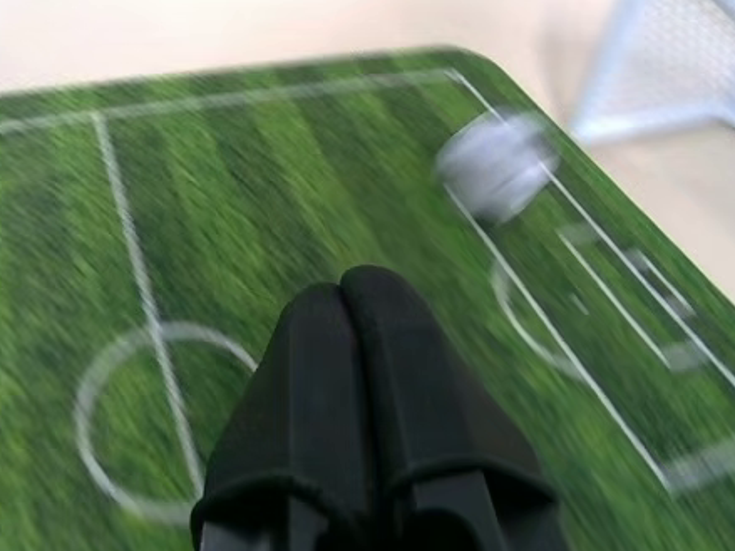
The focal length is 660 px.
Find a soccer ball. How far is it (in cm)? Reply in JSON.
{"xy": [496, 164], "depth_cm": 16.3}
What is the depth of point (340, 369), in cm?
7.0
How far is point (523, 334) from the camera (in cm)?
14.1
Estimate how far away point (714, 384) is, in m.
0.14
